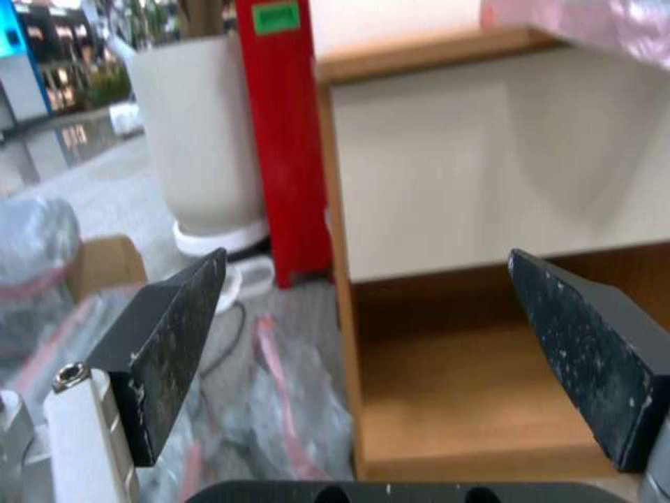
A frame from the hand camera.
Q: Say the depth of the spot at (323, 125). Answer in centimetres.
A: 30.2 centimetres.
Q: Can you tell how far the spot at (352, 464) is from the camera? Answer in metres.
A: 0.439 metres.
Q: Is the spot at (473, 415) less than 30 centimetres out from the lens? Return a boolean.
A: False
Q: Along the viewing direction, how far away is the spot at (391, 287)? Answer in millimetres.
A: 697 millimetres.
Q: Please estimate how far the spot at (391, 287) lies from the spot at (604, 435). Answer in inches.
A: 24.3 inches.
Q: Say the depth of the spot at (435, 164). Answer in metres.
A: 0.307 metres.
